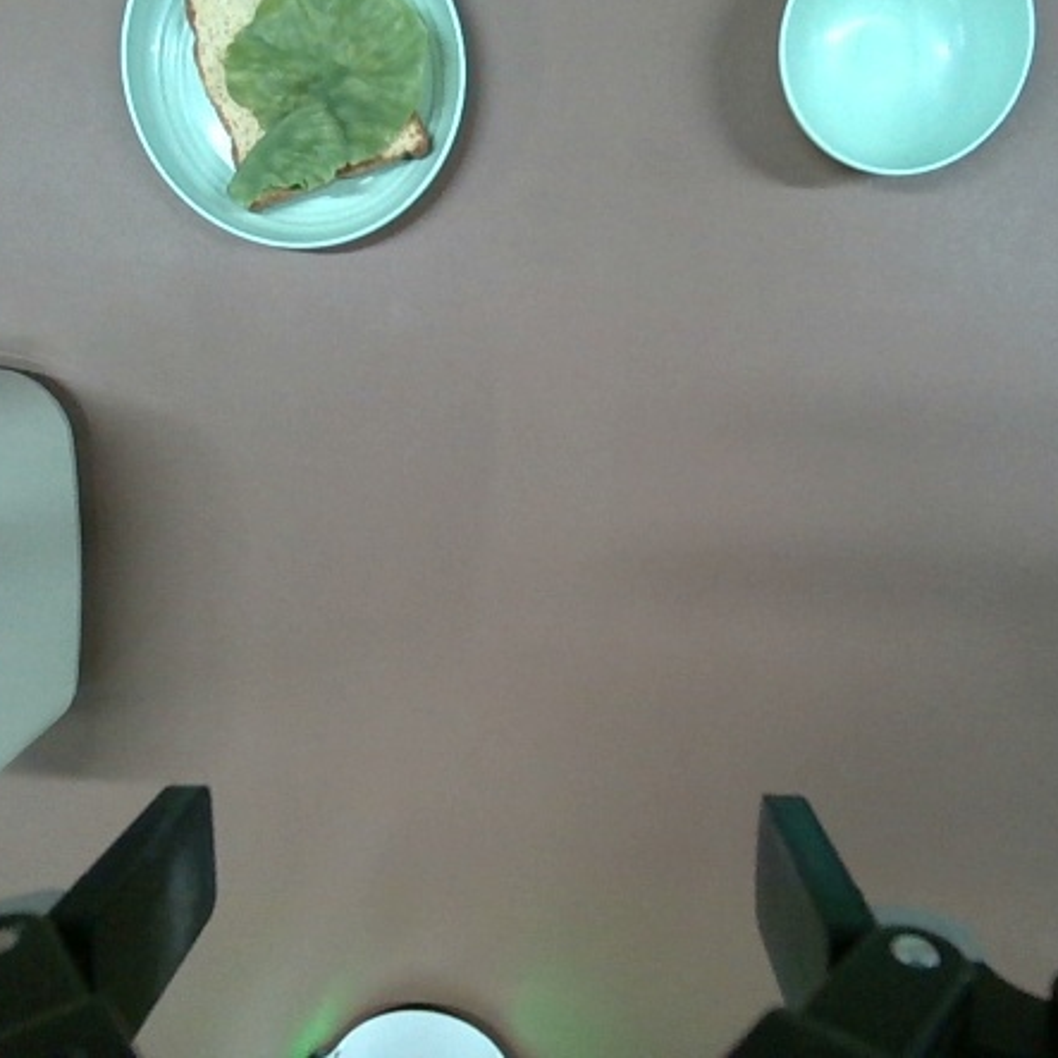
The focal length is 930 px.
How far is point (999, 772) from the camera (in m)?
0.65
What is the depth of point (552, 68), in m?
0.55
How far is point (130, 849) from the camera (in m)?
0.13
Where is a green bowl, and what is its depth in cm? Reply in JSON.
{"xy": [911, 17], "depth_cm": 52.3}
